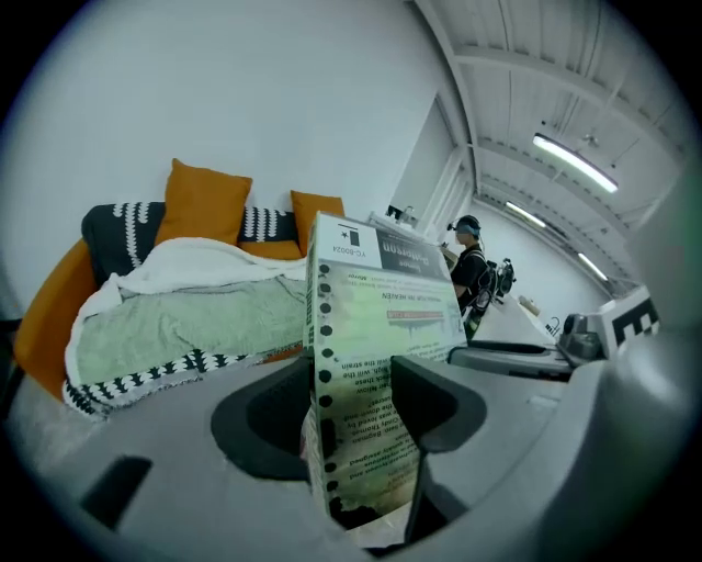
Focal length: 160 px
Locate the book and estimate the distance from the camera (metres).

column 368, row 384, 0.10 m

